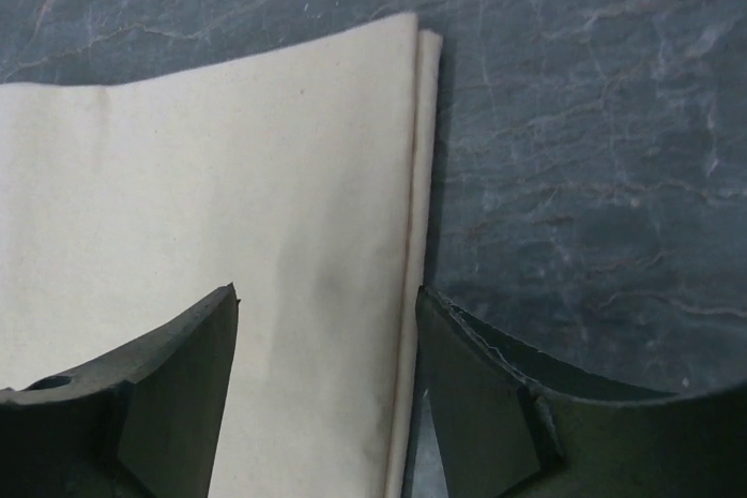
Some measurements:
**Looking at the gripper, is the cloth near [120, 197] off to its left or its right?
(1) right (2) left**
(2) left

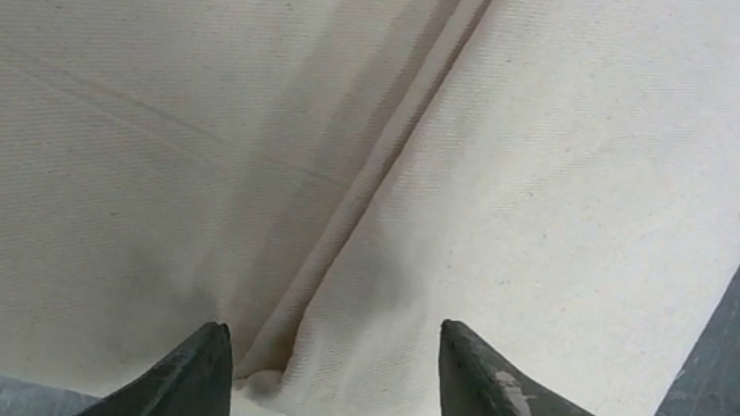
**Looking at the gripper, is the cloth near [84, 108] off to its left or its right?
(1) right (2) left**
(2) left

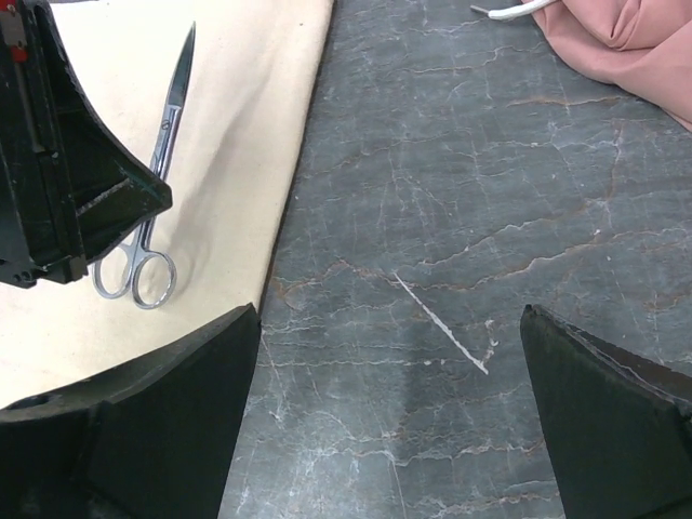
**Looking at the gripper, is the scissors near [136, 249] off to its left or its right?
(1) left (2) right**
(1) left

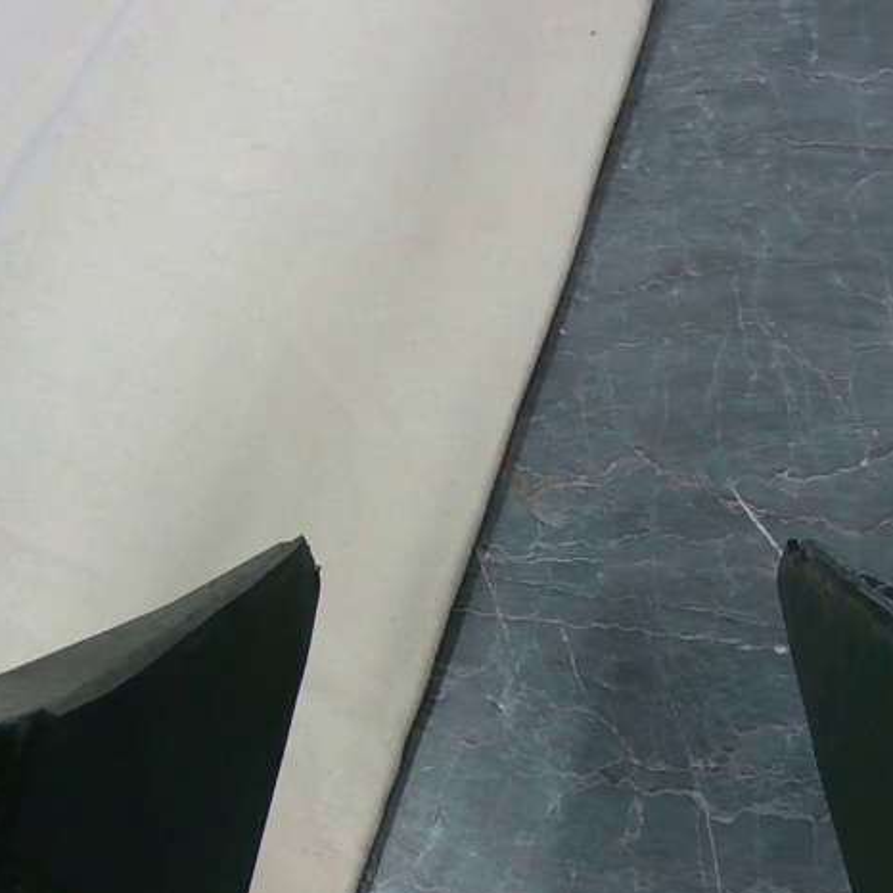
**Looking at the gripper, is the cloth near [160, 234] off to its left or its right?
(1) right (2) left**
(2) left

